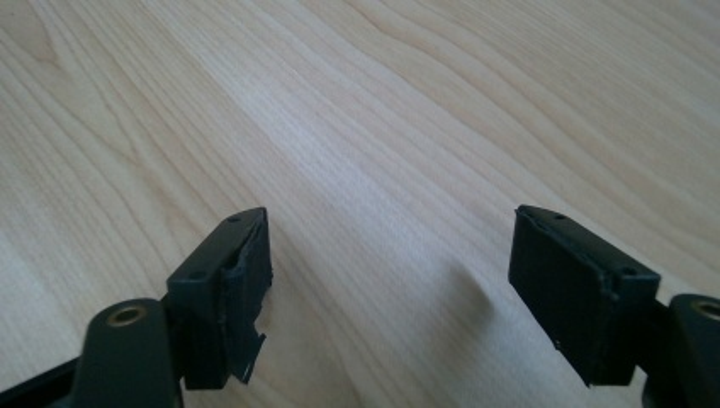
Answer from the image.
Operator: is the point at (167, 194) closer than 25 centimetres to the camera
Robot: yes
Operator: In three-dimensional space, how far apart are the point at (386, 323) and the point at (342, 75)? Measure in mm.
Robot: They're about 93 millimetres apart.
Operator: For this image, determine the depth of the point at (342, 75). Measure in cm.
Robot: It's about 14.4 centimetres away.
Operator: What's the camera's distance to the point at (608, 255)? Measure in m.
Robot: The camera is 0.068 metres from the point at (608, 255).
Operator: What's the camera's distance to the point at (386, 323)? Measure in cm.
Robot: I'd say 10.7 centimetres.
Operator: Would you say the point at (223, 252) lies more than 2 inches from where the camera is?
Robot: yes
